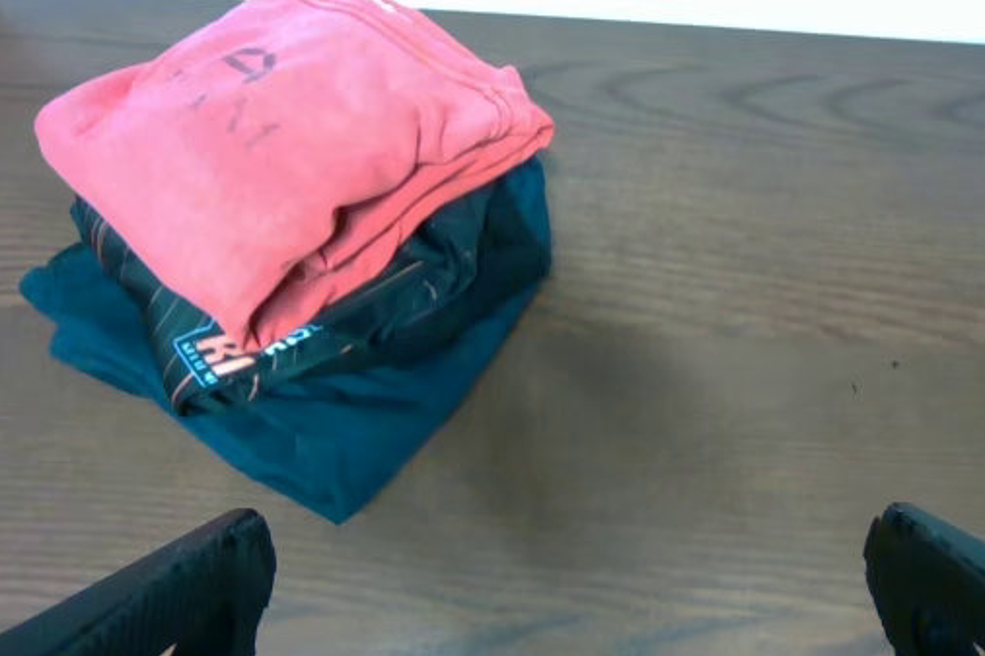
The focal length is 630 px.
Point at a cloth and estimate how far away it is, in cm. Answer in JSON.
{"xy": [320, 102], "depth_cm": 32.2}
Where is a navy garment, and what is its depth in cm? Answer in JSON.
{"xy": [324, 438], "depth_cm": 33.3}
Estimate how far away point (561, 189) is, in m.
0.509
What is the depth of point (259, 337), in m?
0.306
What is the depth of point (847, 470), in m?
0.403
